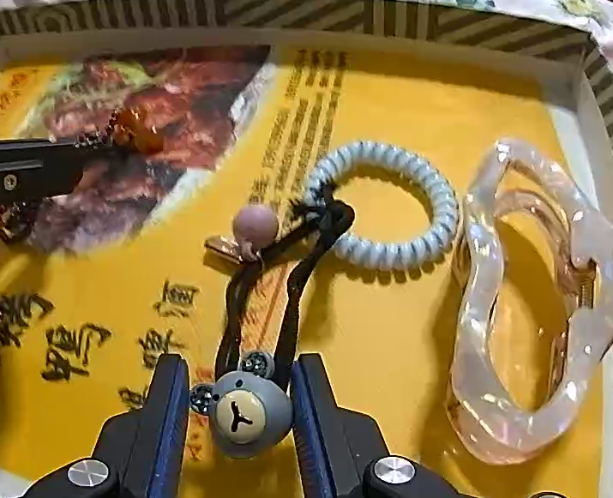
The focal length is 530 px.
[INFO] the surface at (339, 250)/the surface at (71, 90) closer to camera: The surface at (339, 250)
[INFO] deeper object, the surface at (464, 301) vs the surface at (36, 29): The surface at (36, 29)
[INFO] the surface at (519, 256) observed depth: 0.173 meters
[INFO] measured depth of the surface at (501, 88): 0.225 meters
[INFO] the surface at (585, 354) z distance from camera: 0.117 meters
